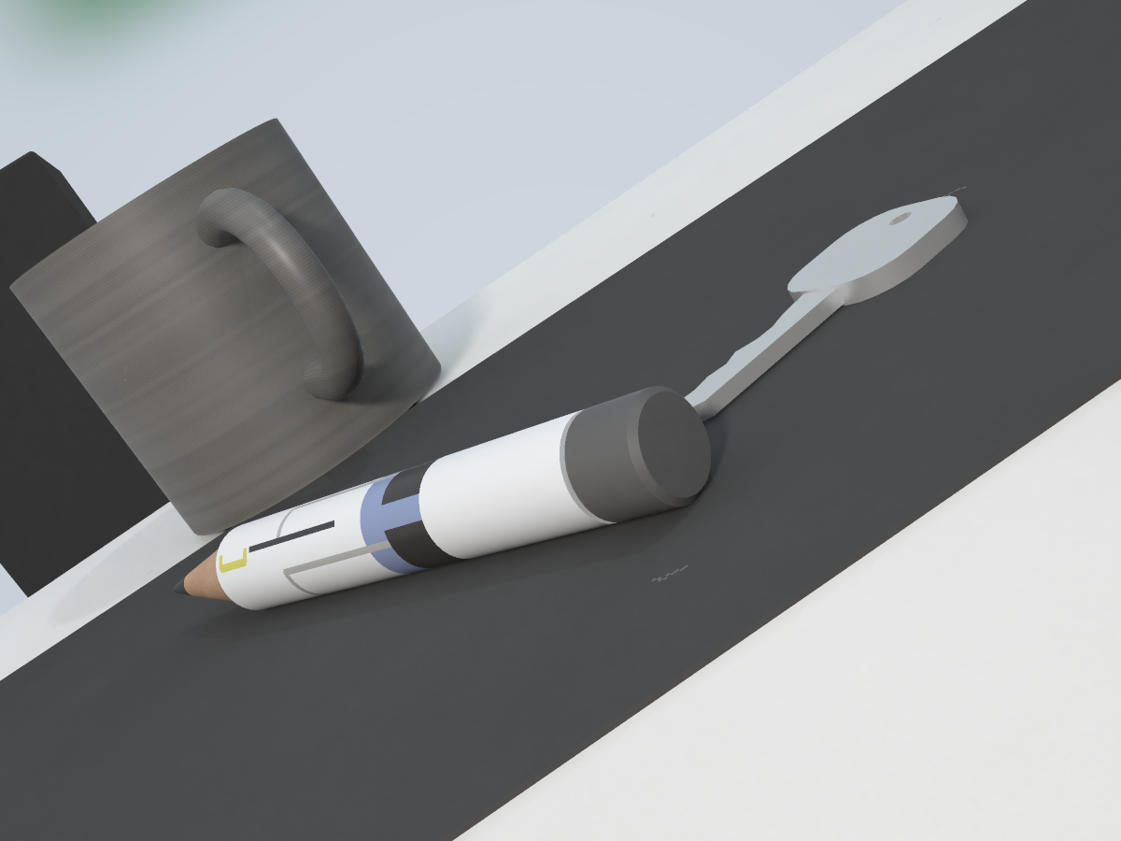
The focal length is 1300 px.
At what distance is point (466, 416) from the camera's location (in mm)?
286

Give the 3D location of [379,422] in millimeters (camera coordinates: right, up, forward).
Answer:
(-45, -1, 323)

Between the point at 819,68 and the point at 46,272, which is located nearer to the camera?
the point at 46,272

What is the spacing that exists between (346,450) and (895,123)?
0.499ft

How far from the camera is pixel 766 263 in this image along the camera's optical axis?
255 mm

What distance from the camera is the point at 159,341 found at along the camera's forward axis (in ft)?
1.007

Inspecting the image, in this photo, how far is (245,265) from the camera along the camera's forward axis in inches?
12.13

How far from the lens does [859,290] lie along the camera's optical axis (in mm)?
201

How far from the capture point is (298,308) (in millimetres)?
281

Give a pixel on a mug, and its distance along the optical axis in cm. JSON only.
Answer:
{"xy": [232, 330], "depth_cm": 30.8}

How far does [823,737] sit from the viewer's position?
0.110m

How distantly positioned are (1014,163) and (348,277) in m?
0.170

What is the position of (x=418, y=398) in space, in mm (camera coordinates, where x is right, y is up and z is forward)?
(-36, 6, 333)

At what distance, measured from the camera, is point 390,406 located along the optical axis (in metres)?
0.326

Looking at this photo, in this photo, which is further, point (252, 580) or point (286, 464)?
point (286, 464)

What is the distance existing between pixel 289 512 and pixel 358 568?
2.2cm

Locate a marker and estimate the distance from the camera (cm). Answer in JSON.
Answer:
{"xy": [470, 504], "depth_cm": 18.3}

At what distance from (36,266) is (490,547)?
0.569 feet

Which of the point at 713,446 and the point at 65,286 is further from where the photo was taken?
the point at 65,286
